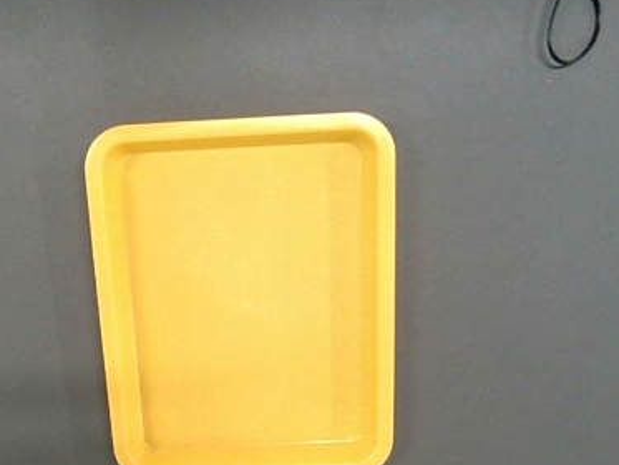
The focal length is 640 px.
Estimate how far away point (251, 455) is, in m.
0.63
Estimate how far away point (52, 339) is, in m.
0.62
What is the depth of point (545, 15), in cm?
53.5
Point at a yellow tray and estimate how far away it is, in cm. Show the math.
Location: (251, 296)
Edge pixels: (99, 305), (395, 293)
Apparent size = √((395 − 99)² + (305 − 293)²) = 296 px
Real size ≈ 26.5 cm
Depth = focal length × real size ÷ apparent size = 640 × 26.5 ÷ 296 = 57.3 cm
